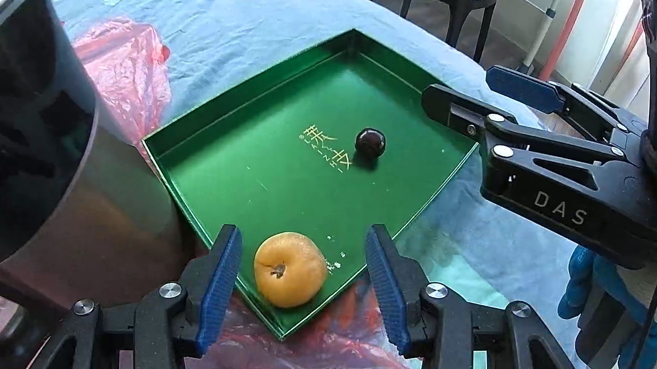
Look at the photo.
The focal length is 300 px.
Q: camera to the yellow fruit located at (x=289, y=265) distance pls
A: ~19 centimeters
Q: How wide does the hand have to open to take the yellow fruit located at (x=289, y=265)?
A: ~5 centimeters
